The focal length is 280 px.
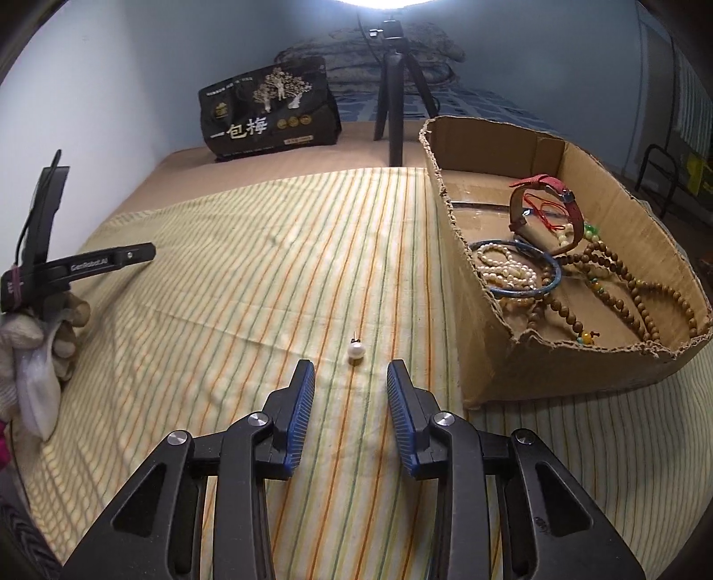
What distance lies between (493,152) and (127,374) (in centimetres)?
38.7

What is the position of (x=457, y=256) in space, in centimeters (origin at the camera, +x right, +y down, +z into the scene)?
(4.2, -1.6, 10.2)

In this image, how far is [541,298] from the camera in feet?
0.407

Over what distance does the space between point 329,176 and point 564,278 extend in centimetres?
24.8

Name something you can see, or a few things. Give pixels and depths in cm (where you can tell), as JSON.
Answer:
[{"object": "red-strapped watch", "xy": [566, 196], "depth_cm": 12.3}, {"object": "cardboard box", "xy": [579, 370], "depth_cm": 6.6}, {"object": "pearl strand", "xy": [508, 270]}, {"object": "blue bangle", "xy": [551, 279]}]

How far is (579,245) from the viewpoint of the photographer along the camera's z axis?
0.547 feet

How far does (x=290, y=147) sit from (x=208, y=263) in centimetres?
27.7

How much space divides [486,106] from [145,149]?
0.992m

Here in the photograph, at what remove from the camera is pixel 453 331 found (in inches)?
5.52

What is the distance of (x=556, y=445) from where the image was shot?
8.8 cm

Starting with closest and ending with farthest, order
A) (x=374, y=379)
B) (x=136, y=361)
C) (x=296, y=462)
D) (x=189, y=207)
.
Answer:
(x=296, y=462), (x=374, y=379), (x=136, y=361), (x=189, y=207)

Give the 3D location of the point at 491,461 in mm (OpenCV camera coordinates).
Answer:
(40, 47, 61)

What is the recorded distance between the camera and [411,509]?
86mm

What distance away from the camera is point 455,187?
22.5cm

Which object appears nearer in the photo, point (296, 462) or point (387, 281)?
point (296, 462)

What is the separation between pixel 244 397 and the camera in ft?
0.420

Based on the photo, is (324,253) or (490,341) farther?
(324,253)

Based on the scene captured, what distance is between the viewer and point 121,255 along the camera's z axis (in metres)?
0.175
